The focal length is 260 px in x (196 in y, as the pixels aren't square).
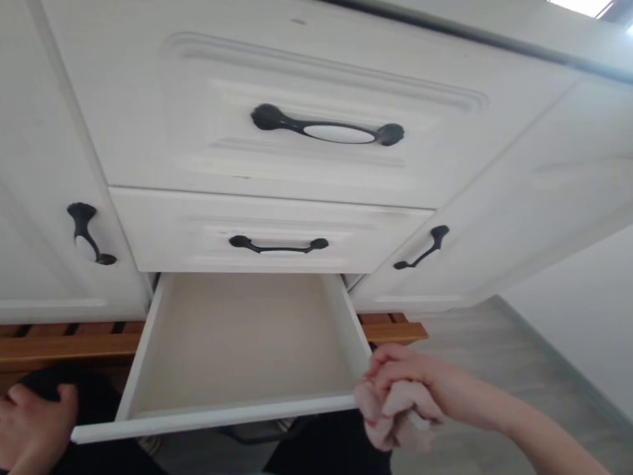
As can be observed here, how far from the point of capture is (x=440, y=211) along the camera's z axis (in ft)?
1.24

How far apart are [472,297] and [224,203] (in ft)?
2.50

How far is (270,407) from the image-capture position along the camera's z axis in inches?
12.62

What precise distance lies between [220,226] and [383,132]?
0.22 m

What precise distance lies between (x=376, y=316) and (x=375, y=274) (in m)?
0.34

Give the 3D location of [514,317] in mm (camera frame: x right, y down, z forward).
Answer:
(961, 514, 1460)

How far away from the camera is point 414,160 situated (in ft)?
0.93

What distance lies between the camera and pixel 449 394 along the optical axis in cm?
29.7

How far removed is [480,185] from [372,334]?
0.56m

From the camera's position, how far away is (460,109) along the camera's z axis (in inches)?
9.39

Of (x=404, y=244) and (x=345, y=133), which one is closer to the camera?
(x=345, y=133)

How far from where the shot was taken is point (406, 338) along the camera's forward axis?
74.0 cm

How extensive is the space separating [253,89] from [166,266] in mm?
336

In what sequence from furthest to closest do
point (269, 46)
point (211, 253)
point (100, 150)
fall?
point (211, 253), point (100, 150), point (269, 46)

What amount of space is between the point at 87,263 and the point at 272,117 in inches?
14.03

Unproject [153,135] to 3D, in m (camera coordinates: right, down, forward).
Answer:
(-0.136, -0.113, 0.194)

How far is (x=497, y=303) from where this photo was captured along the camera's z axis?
1.44m

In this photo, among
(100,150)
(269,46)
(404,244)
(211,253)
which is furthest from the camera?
(404,244)

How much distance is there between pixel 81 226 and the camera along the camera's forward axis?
0.814 feet

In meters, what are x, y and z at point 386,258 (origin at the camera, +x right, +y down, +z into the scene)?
(0.116, 0.047, 0.471)

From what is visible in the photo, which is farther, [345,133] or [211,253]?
[211,253]

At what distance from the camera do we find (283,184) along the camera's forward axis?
0.886 feet
